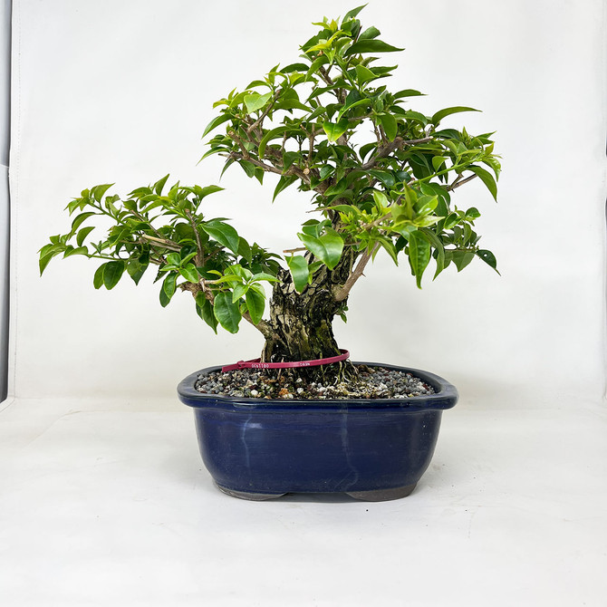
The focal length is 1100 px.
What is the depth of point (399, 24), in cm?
138.5
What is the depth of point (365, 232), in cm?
89.3
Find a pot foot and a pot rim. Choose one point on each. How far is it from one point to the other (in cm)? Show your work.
Pot foot: at (250, 495), depth ≈ 102.0 cm
Pot rim: at (326, 404), depth ≈ 98.4 cm
Offset across the image ≈ 11.2 cm
Depth offset = 102.0 − 98.4 = 3.6 cm
Straight-line distance = √(offset across the image² + depth offset²) = √(11.2² + 3.6²) = 11.8 cm
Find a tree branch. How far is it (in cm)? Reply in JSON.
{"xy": [391, 149], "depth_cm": 99.6}
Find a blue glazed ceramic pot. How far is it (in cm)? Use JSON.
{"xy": [319, 441], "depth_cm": 99.5}
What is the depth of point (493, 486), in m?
1.068
